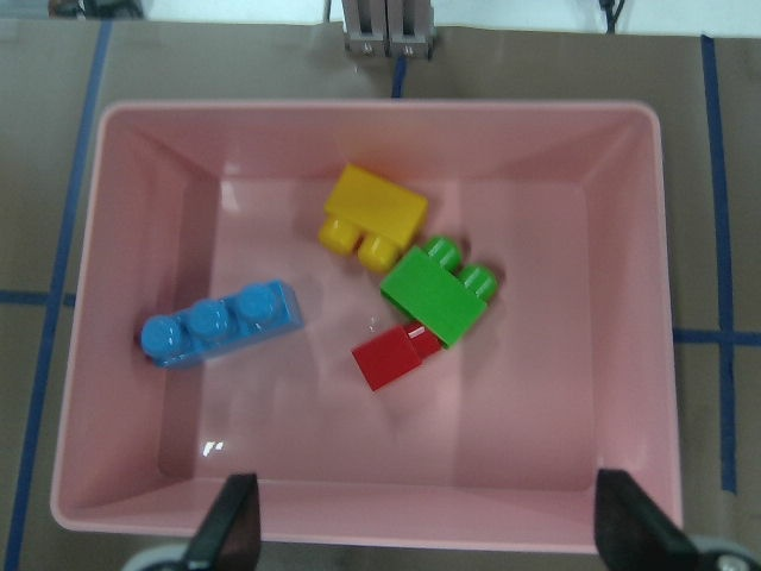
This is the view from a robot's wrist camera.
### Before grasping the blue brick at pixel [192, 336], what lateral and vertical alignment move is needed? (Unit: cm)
13.6 centimeters left and 0.3 centimeters up

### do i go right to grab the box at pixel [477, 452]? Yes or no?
yes

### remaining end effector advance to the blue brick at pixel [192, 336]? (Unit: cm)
roughly 19.9 centimeters

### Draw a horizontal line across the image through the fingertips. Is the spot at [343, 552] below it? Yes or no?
yes

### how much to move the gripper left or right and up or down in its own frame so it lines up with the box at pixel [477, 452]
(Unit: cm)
5.3 centimeters right and 8.2 centimeters down

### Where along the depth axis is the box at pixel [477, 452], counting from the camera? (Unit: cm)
roughly 38.1 centimeters

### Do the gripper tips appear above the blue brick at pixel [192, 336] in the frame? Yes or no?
no

